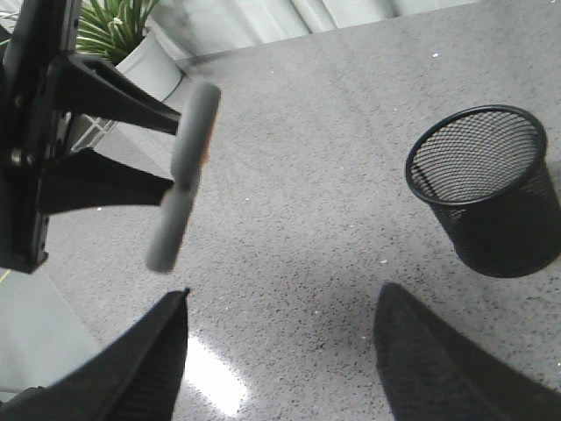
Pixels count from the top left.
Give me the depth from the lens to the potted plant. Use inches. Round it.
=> 38
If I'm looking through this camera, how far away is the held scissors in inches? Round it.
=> 6
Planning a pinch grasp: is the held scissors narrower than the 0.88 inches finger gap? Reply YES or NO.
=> YES
